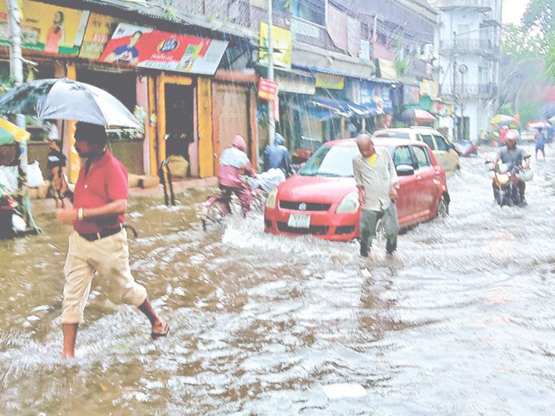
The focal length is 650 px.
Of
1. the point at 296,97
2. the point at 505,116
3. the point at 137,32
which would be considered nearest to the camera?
the point at 137,32

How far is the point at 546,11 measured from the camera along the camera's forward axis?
7601 centimetres

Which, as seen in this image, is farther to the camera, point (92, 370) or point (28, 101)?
point (28, 101)

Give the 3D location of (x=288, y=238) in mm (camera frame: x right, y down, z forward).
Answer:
(154, 427, 9046)

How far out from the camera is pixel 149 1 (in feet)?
50.1

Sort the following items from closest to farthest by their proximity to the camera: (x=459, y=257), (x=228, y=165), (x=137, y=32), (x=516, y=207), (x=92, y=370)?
(x=92, y=370)
(x=459, y=257)
(x=228, y=165)
(x=516, y=207)
(x=137, y=32)

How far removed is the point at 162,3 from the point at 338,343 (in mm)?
12561

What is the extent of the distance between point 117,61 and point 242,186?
6.51m

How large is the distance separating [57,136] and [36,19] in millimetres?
2314

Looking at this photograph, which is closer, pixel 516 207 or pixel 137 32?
pixel 516 207

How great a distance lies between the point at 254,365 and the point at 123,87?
1292cm

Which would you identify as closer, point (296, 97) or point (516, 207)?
point (516, 207)

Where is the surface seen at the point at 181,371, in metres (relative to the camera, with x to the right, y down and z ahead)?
(-0.68, 1.16, 4.60)

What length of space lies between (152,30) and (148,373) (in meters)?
12.5

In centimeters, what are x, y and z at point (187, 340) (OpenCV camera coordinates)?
(-74, 108, 528)

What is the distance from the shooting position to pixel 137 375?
4502 mm

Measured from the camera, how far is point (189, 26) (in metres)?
16.6

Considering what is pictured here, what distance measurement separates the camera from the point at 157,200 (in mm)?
14421

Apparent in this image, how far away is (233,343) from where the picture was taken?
5.21 m

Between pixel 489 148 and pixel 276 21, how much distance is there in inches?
1366

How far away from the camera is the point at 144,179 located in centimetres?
1582

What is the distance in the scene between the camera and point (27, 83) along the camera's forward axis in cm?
709

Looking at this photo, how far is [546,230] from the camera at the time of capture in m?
10.7
